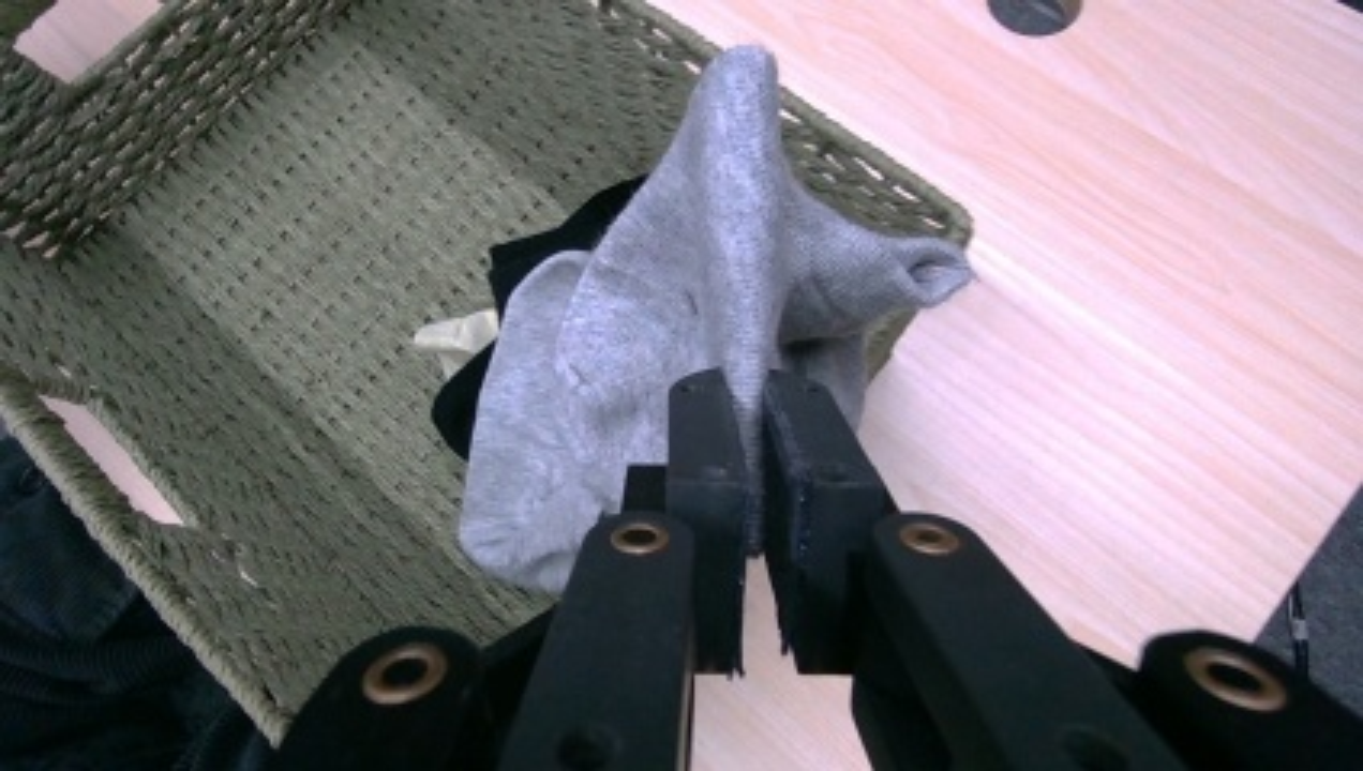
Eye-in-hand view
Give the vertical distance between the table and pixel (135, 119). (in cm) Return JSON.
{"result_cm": 4.1}
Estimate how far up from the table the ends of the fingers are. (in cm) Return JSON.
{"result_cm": 21.7}
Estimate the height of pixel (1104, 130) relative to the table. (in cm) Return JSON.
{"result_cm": 0.0}
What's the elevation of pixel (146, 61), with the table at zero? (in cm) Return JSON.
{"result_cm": 5.8}
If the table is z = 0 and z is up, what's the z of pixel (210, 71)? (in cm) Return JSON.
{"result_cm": 3.2}
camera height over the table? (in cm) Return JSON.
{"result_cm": 32.8}
